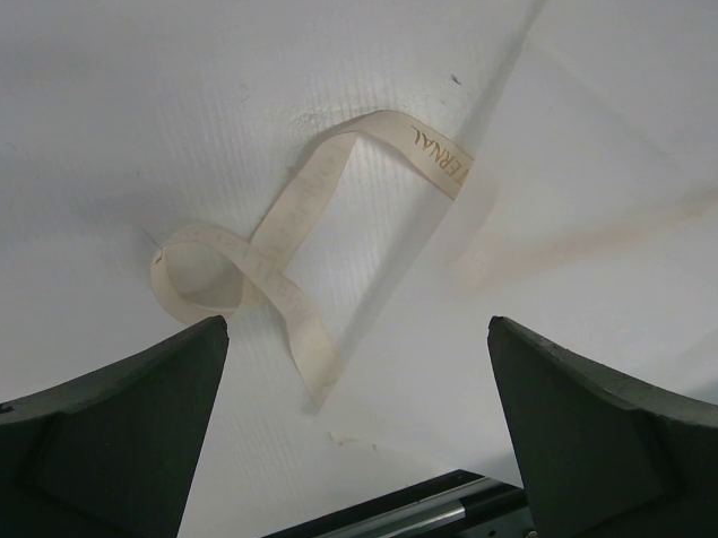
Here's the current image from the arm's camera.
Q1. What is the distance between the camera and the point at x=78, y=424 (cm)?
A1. approximately 7.2 centimetres

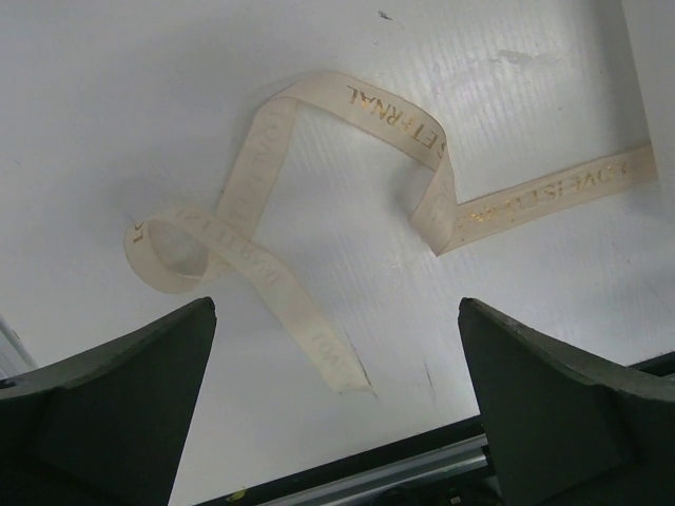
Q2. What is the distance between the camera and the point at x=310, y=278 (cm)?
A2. approximately 26.4 centimetres

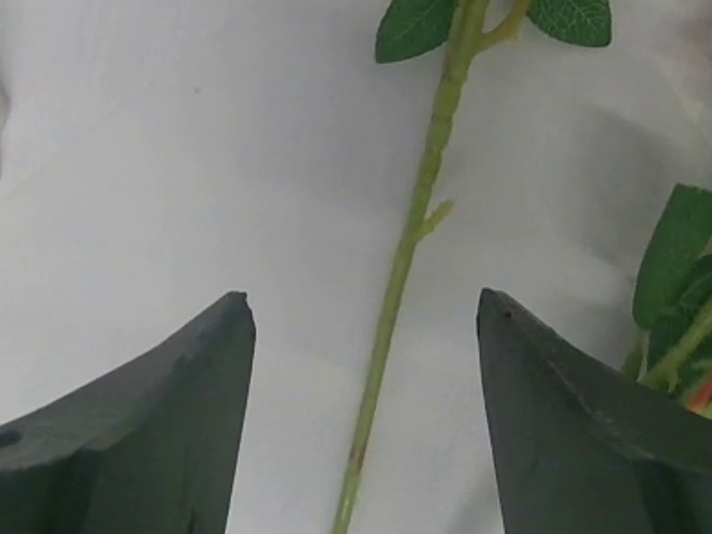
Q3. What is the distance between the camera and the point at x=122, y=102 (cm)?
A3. approximately 20.3 centimetres

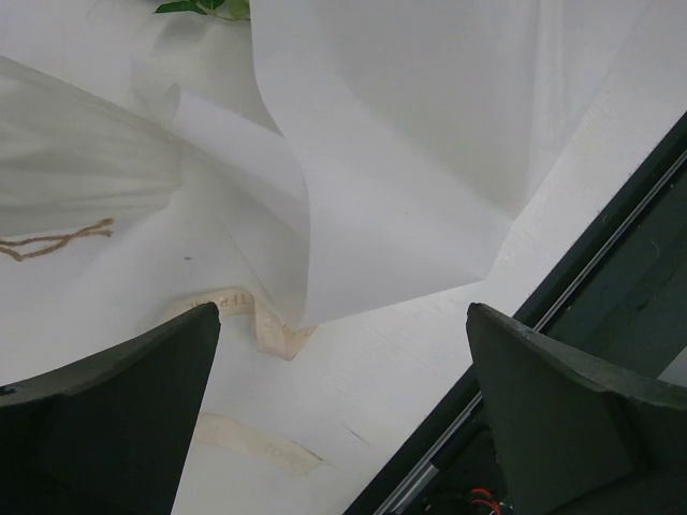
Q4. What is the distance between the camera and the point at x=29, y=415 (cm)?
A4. approximately 6.1 centimetres

